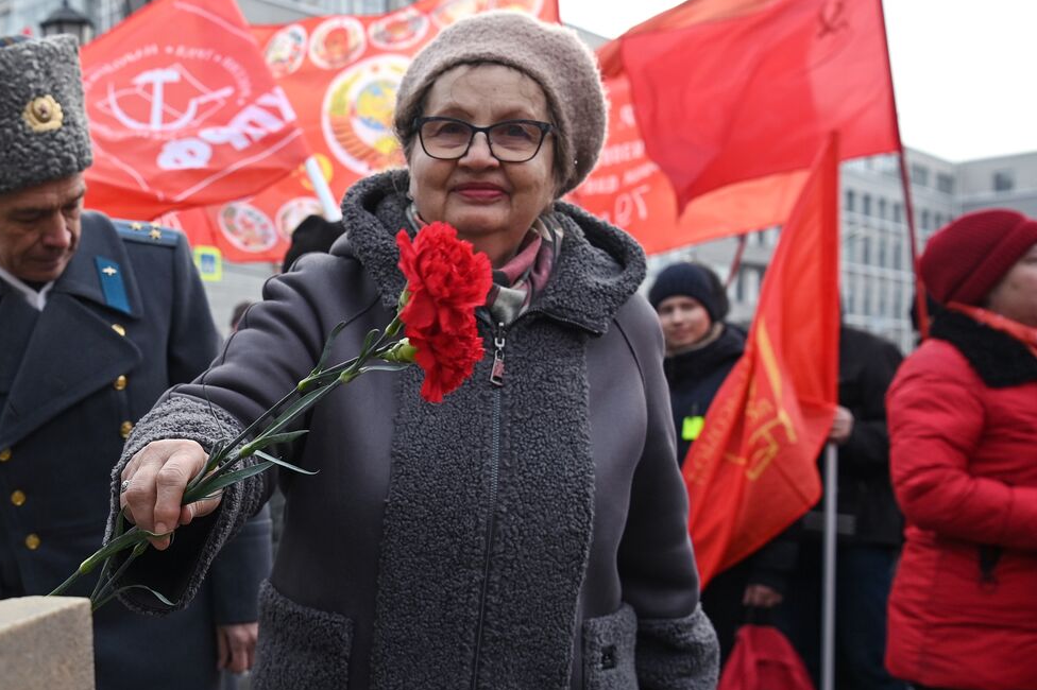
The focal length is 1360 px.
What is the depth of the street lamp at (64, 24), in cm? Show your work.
Edge pixels: (49, 13), (86, 42)
Physical span ≈ 28.5 cm
Span in the image = √((86 - 49)² + (42 - 13)²) = 47 px
Depth = focal length × physical span / span in the image = 1360 × 28.5 / 47 = 824.7 cm
